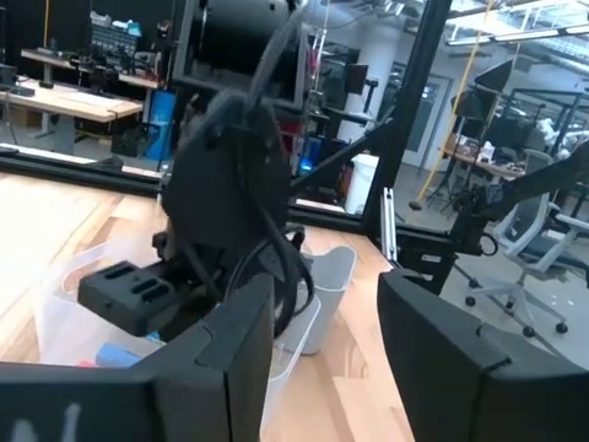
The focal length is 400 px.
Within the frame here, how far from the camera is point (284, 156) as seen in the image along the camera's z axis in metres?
0.200

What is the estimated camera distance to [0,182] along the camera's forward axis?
0.623 metres

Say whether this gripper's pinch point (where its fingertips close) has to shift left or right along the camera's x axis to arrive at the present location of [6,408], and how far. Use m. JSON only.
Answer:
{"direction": "left", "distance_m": 0.036}

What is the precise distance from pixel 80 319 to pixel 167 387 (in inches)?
10.80

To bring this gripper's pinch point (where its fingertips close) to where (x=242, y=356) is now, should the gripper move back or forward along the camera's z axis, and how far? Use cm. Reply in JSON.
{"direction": "back", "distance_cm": 4.3}

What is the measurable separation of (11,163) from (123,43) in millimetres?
3906

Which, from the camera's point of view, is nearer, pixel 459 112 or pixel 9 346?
pixel 9 346

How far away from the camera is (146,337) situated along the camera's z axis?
258mm

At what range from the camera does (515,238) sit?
2572 millimetres

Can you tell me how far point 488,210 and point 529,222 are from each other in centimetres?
199.9

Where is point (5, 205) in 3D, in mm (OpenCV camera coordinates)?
(-405, -21, 549)

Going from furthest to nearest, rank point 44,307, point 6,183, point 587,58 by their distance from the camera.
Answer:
point 587,58, point 6,183, point 44,307

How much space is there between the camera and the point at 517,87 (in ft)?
14.833

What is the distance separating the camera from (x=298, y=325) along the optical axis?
360 millimetres

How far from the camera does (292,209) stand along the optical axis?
0.818 meters

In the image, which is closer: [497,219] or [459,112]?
[497,219]

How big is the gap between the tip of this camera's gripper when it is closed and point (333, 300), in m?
0.260

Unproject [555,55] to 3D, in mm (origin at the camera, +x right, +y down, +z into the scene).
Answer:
(2871, -1817, 4361)

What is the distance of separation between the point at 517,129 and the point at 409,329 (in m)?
5.179

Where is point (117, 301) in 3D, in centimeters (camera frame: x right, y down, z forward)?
(-10.3, 4.7, 23.0)

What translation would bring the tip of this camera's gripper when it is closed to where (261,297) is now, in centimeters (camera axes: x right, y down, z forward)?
(-1.7, -0.3, -2.1)

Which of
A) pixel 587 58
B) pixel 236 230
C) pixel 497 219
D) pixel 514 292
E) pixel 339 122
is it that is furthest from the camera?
pixel 587 58

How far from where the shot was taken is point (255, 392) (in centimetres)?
8.0

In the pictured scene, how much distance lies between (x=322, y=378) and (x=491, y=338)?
1.081ft

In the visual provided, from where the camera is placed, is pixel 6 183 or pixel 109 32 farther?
pixel 109 32

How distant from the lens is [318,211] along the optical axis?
835mm

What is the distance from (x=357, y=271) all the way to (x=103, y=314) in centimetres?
45.7
